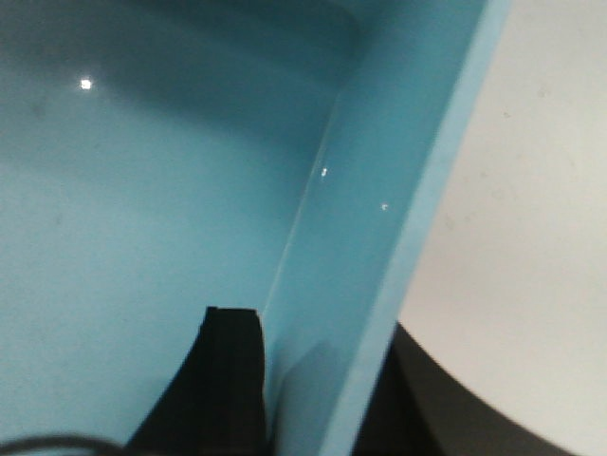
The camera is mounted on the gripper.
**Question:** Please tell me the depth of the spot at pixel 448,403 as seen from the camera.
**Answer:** ~7.5cm

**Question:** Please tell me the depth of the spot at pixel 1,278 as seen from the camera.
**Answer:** ~17.5cm

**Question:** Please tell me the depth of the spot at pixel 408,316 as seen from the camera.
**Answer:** ~20.3cm

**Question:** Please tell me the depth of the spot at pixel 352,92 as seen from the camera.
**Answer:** ~15.6cm

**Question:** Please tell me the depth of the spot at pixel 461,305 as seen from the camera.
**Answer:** ~20.7cm

